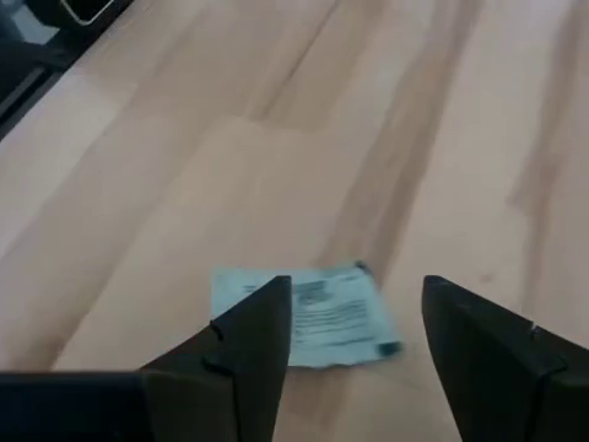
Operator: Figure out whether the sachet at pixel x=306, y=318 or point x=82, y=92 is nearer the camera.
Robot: the sachet at pixel x=306, y=318
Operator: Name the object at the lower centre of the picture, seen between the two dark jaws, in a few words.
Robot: A pale printed sachet
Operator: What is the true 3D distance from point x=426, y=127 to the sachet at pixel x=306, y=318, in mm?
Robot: 96 millimeters
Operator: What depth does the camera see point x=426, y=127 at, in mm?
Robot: 166 millimeters
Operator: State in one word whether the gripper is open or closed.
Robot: Open
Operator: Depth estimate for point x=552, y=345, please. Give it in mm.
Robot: 64 millimeters
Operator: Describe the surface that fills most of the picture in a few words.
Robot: A light wooden surface
